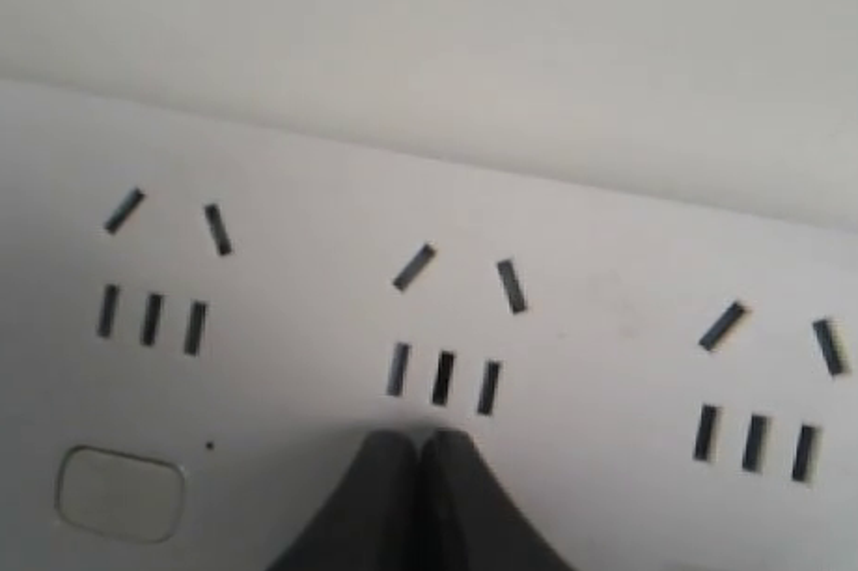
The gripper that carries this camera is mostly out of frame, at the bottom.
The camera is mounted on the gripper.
[INFO] sideways move to the power strip at (116, 329): 0.043m left.
[INFO] the power strip at (116, 329) forward distance from tips along the gripper's pointing direction: 0.023m.
